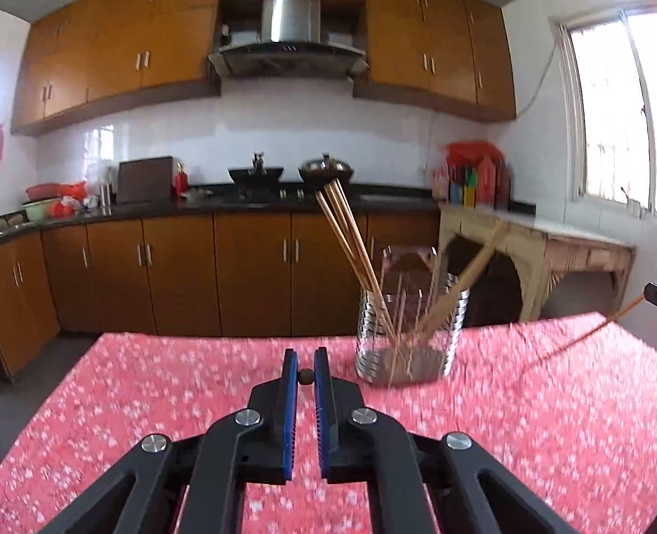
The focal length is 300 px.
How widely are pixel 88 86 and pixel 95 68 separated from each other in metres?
0.127

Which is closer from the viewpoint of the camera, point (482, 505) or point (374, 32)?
point (482, 505)

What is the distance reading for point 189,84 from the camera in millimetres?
1373

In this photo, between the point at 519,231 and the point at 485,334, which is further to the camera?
the point at 519,231

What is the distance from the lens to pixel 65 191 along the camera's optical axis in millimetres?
1461

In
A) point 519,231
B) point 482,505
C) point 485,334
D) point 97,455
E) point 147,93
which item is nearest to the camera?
point 482,505

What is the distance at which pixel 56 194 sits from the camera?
1414mm

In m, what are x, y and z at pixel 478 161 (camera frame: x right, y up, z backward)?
(1.017, 0.716, -1.789)

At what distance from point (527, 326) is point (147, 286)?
1617mm

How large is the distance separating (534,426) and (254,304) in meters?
1.398

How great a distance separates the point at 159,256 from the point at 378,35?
1.750 metres

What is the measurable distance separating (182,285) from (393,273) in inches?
51.62

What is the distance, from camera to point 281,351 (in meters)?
0.447

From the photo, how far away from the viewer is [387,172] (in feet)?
6.589

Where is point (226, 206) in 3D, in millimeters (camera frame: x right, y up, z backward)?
(-479, 292, -1364)

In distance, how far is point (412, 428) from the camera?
0.301 m

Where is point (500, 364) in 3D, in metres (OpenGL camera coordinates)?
(0.285, -0.155, -0.423)

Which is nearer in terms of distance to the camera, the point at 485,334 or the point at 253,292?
the point at 485,334

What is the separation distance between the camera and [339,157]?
193.0 cm

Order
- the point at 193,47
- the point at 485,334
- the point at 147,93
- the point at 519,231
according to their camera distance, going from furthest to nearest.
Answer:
the point at 147,93 → the point at 193,47 → the point at 519,231 → the point at 485,334

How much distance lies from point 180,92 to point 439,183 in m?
1.805

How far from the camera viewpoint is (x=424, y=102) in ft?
5.807

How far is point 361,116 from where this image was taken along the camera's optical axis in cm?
187.6
